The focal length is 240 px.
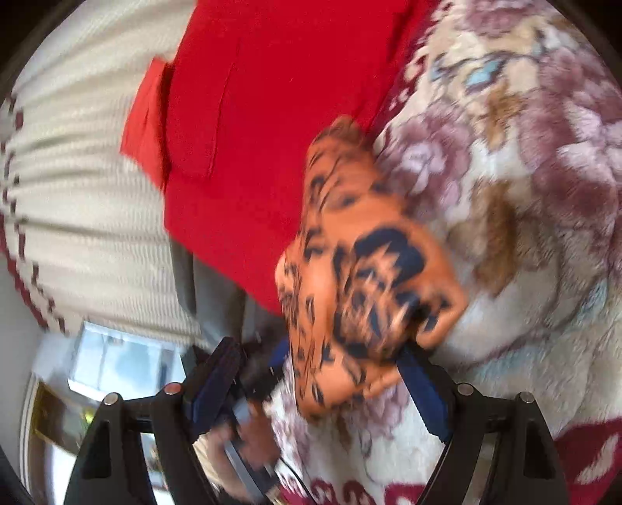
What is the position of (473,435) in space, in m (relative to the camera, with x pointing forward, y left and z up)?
(0.046, -0.048, -0.049)

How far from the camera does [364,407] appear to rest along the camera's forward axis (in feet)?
0.584

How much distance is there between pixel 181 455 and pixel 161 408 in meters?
0.022

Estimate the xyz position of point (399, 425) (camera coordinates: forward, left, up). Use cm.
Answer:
(13.0, -5.9, -10.5)

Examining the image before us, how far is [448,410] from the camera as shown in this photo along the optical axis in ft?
0.202

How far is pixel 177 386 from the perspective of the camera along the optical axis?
72mm

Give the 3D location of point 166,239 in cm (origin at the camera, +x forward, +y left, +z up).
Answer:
(97.5, 68.4, 14.5)

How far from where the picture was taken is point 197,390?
0.072 m

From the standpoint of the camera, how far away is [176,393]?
0.068 metres

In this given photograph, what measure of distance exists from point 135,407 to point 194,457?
35 millimetres

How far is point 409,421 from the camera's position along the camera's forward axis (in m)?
0.122

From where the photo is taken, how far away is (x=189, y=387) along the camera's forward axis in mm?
73

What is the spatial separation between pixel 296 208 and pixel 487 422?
46.7cm

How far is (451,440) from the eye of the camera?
4.8cm

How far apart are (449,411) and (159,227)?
1.180 meters

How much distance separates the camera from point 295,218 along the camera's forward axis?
490mm

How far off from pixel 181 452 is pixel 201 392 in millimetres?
29
